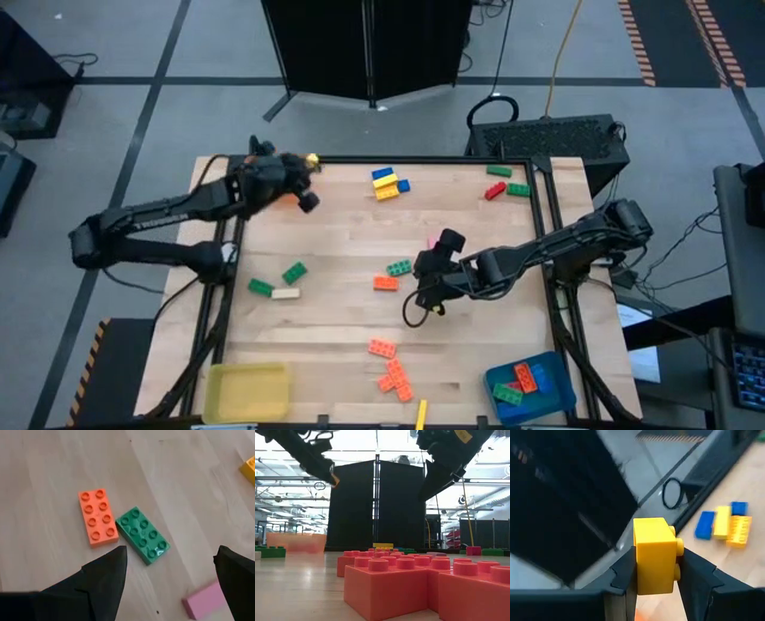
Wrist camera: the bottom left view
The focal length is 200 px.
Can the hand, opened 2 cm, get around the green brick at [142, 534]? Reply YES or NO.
NO
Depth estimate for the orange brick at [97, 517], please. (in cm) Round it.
22 cm
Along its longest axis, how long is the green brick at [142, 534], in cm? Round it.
6 cm
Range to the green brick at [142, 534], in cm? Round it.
22 cm
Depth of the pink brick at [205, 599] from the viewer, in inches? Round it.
9 in
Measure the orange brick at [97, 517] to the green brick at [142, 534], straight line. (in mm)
53 mm
